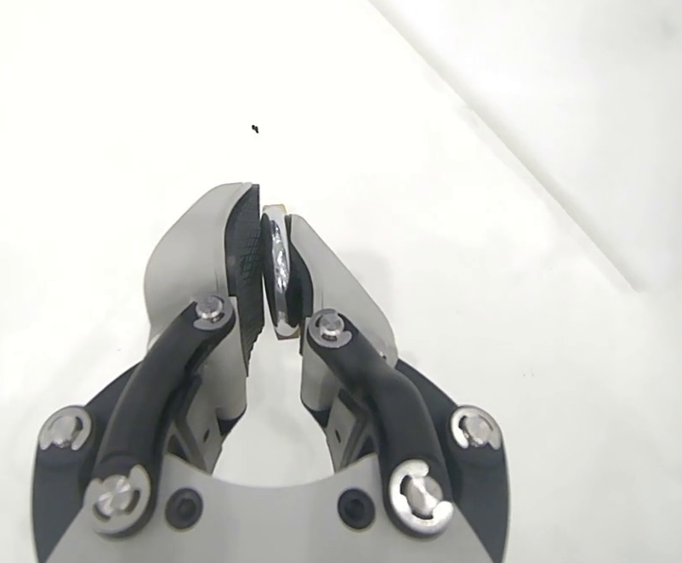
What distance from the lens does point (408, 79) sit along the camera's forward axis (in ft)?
0.558

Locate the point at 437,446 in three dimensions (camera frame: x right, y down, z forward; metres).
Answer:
(0.016, 0.028, 0.077)

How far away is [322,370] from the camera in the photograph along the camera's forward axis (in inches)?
3.46

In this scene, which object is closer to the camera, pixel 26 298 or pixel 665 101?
pixel 26 298

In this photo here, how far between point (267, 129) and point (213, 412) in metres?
0.119

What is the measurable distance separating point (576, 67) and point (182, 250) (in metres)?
0.183

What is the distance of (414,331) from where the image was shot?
0.570ft

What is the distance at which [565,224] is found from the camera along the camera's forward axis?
7.04 inches

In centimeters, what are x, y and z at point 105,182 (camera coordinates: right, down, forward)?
(-10.1, -4.2, 15.8)

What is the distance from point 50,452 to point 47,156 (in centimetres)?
14.4

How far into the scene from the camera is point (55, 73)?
0.154m

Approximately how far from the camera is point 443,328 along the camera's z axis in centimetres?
17.5

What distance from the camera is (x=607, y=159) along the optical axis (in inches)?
7.06

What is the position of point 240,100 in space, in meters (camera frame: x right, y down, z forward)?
(-0.043, -0.078, 0.163)

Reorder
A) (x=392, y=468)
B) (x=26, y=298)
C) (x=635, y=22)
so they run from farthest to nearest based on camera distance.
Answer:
(x=635, y=22)
(x=26, y=298)
(x=392, y=468)

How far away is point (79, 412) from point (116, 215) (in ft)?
0.361

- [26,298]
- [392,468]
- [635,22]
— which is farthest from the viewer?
[635,22]

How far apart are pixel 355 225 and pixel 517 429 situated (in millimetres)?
104

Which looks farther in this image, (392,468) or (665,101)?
(665,101)

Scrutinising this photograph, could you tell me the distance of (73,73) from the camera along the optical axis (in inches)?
6.11

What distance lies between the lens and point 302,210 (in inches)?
6.59

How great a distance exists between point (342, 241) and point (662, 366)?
5.60 inches

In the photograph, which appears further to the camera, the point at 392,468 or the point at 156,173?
the point at 156,173
